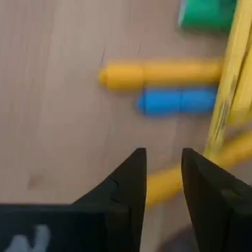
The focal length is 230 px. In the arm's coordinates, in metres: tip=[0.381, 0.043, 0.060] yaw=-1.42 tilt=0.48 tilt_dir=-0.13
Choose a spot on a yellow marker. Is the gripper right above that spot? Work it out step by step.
Yellow marker: pixel (232, 157)
Going straight down, the gripper lands at: (145, 161)
Offset right in the image ~ 0.058 m
Offset up in the image ~ 0.002 m
Image right, in the arm's axes = (cos(yaw), sin(yaw)) = (cos(-1.42), sin(-1.42)) = (0.150, -0.989)
Image up, in the arm's axes = (-sin(yaw), cos(yaw)) = (0.989, 0.150)
Move = offset right * image right + offset up * image up = 0.058 * (0.150, -0.989) + 0.002 * (0.989, 0.150) = (0.011, -0.057) m
Goal = tip + move = (0.381, 0.043) + (0.011, -0.057) = (0.392, -0.014) m
Length of the move = sqrt(0.011**2 + (-0.057)**2) = 0.058 m
Lined up (within 0.02 m)? 0.058 >= 0.02, so no
